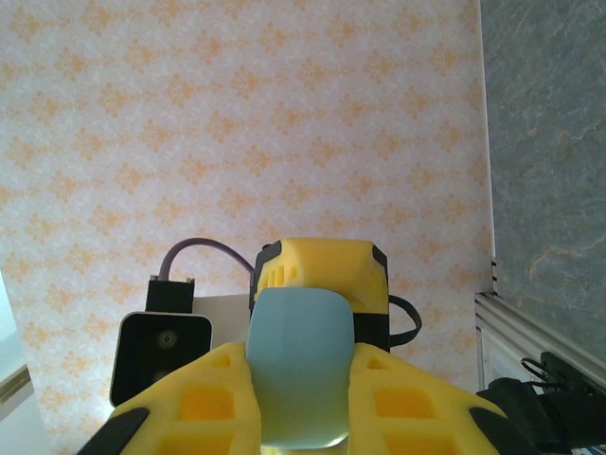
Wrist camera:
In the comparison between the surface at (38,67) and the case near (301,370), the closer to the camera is the case near (301,370).
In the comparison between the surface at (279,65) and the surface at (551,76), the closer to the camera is the surface at (551,76).
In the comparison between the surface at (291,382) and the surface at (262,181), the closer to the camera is the surface at (291,382).
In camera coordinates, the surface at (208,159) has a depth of 700 millimeters.
